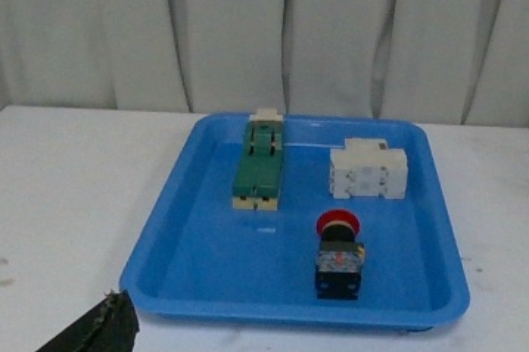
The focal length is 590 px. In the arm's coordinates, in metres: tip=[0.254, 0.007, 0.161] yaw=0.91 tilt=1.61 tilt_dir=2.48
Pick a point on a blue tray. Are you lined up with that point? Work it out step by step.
Blue tray: pixel (186, 258)
Where the gripper would land if it went straight down: below the image
Offset right in the image ≈ -0.110 m
Offset up in the image ≈ 0.347 m
Image right, in the arm's axes = (cos(yaw), sin(yaw)) = (cos(0.91), sin(0.91)) = (0.614, 0.790)
Image up, in the arm's axes = (-sin(yaw), cos(yaw)) = (-0.790, 0.614)
Move = offset right × image right + offset up × image up = -0.110 × (0.614, 0.790) + 0.347 × (-0.790, 0.614) = (-0.342, 0.126) m
Target = tip + move = (0.254, 0.007) + (-0.342, 0.126) = (-0.088, 0.133) m
Distance to move = √((-0.342)² + 0.126²) = 0.364 m
Lined up (within 0.02 m)? 0.364 ≥ 0.02, so no
